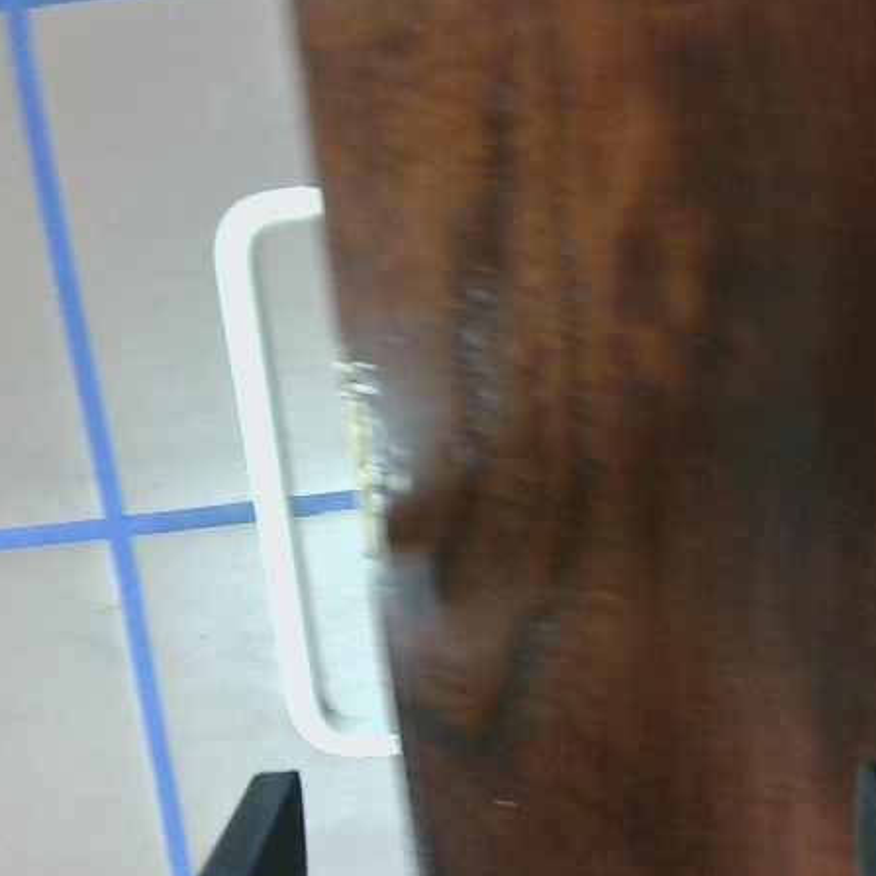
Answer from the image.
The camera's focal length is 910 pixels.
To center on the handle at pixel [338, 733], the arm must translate left.
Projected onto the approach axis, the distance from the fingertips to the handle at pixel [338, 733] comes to 11 in.
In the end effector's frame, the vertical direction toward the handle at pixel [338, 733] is down.
